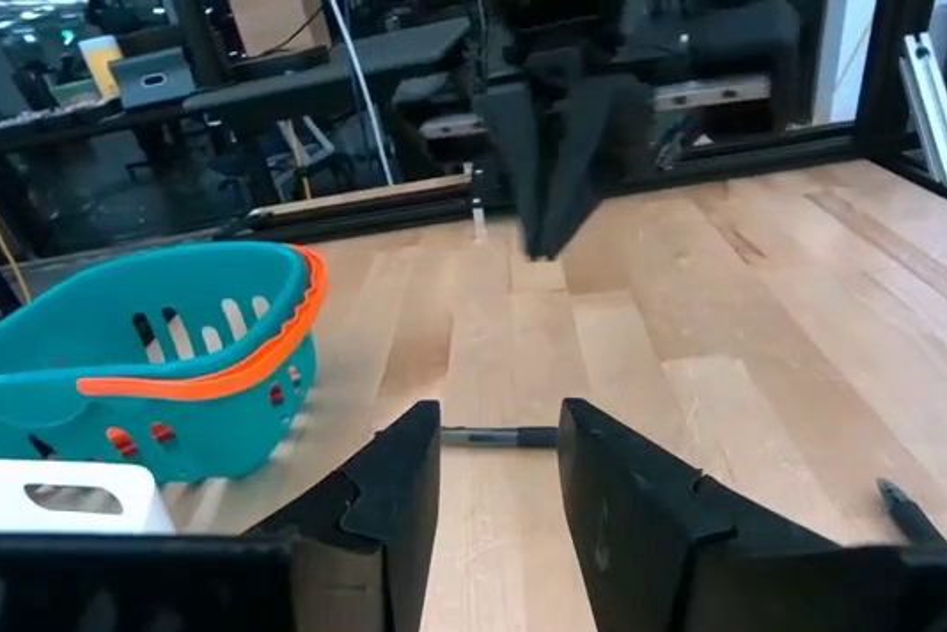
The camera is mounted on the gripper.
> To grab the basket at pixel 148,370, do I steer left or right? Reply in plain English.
Compared with the jaws, the basket at pixel 148,370 is off to the left.
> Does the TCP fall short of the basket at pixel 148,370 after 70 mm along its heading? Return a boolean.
True
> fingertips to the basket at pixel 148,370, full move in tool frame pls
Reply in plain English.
The fingertips will meet the basket at pixel 148,370 after a gripper-frame move of 161 mm to the left, 63 mm down and 162 mm forward.
